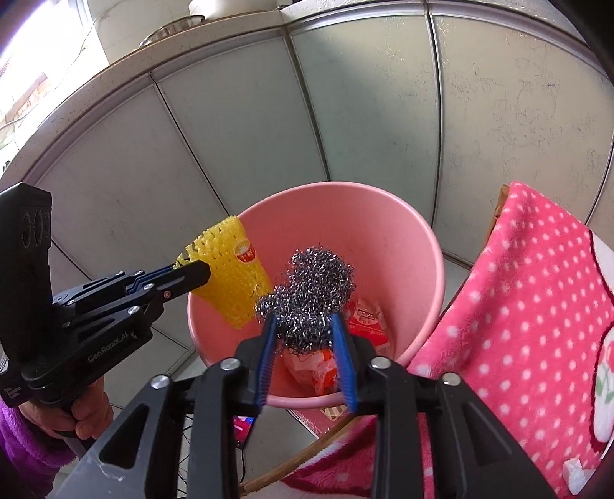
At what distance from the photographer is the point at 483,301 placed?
0.370 feet

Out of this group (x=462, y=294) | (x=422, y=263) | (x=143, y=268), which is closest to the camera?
(x=462, y=294)

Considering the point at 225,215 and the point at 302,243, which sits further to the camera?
the point at 225,215

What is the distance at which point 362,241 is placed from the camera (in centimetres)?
27.9

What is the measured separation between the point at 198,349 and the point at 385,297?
0.241 m

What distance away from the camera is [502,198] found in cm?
17.9

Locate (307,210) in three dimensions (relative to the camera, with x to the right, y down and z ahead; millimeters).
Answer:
(3, -59, 268)

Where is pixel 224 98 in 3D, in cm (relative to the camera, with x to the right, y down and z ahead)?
(-18.0, -35.9, 41.0)

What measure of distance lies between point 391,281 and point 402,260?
5.0cm

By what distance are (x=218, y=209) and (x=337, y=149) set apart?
382 mm

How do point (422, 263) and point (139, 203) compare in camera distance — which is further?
point (139, 203)

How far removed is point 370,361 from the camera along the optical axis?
0.079 m

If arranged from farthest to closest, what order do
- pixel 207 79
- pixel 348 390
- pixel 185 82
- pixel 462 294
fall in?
pixel 207 79 → pixel 185 82 → pixel 462 294 → pixel 348 390

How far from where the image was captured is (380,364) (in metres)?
0.076

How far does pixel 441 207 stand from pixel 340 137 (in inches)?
13.14

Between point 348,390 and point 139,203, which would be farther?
point 139,203

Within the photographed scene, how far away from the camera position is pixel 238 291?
0.167m

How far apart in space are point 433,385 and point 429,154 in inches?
20.81

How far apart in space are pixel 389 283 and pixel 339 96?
491mm

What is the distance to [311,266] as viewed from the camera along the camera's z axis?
0.151 m

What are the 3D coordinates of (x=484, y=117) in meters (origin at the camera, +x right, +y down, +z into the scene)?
(0.335, -0.269, 0.284)

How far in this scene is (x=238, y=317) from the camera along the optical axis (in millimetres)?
175

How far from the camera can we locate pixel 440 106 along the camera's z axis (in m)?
0.338
